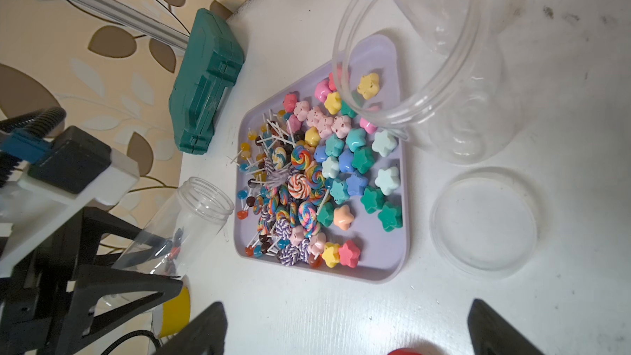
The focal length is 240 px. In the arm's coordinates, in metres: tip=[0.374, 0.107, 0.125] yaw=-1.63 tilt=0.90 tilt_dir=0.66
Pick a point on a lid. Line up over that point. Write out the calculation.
Lid: pixel (484, 211)
Spot straight below the gripper: (439, 272)
Gap right in the image: about 0.035 m
Gap up in the image: about 0.043 m
Image right, in the arm's axes = (cos(yaw), sin(yaw)) = (cos(-1.63), sin(-1.63)) = (-0.059, -0.998)
Image up, in the arm's axes = (-sin(yaw), cos(yaw)) = (0.998, -0.059)
Move = gap right * image right + gap up * image up = 0.035 * (-0.059, -0.998) + 0.043 * (0.998, -0.059) = (0.041, -0.037) m
New position = tip + move = (0.374, 0.107) + (0.041, -0.037) = (0.415, 0.070) m
Length of the move = sqrt(0.041^2 + (-0.037)^2) = 0.055 m
Lined up before the move (within 0.02 m)? 0.055 >= 0.02, so no
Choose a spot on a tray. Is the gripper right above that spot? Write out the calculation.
Tray: pixel (383, 246)
Spot straight below the gripper: (439, 272)
Gap right in the image: about -0.048 m
Gap up in the image: about 0.016 m
Image right, in the arm's axes = (cos(yaw), sin(yaw)) = (cos(-1.63), sin(-1.63)) = (-0.059, -0.998)
Image up, in the arm's axes = (-sin(yaw), cos(yaw)) = (0.998, -0.059)
Move = gap right * image right + gap up * image up = -0.048 * (-0.059, -0.998) + 0.016 * (0.998, -0.059) = (0.019, 0.047) m
New position = tip + move = (0.374, 0.107) + (0.019, 0.047) = (0.393, 0.154) m
Length of the move = sqrt(0.019^2 + 0.047^2) = 0.051 m
Lined up (within 0.02 m)? 0.051 >= 0.02, so no
